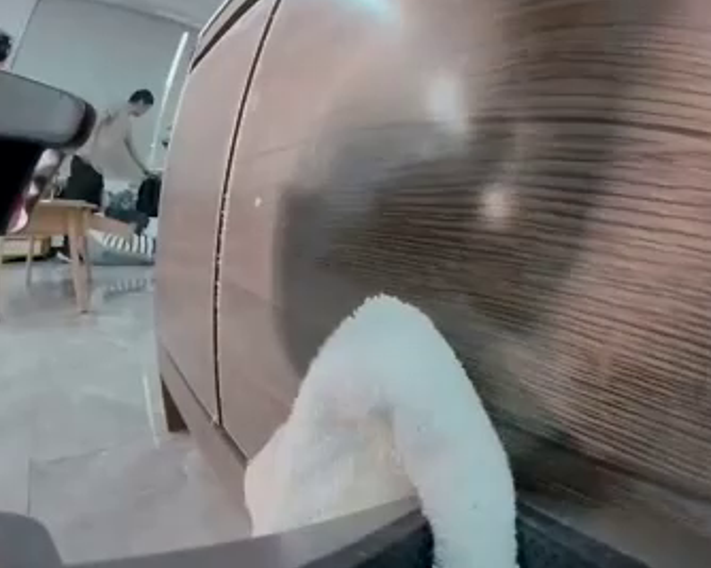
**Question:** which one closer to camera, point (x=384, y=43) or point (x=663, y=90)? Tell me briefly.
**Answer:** Looks like point (x=663, y=90).

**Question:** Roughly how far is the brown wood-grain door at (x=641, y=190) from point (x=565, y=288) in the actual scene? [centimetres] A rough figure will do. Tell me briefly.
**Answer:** 5 cm or so.

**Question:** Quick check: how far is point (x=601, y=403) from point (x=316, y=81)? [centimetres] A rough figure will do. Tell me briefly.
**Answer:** roughly 28 cm

